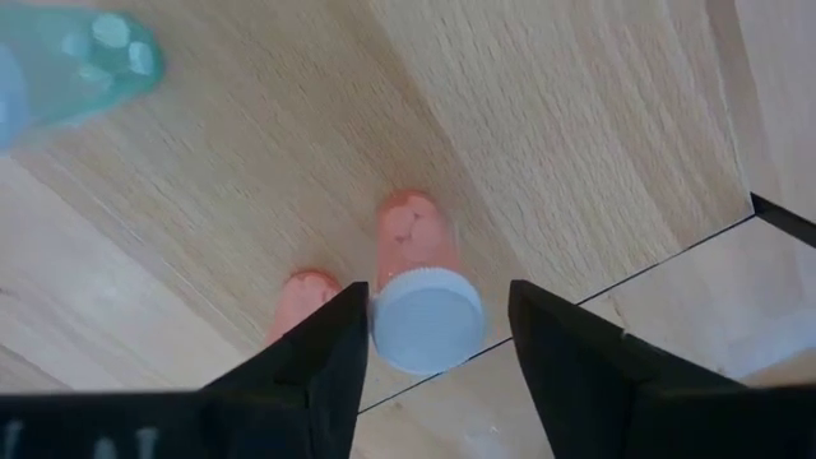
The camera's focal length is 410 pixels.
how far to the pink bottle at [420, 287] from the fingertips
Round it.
2 centimeters

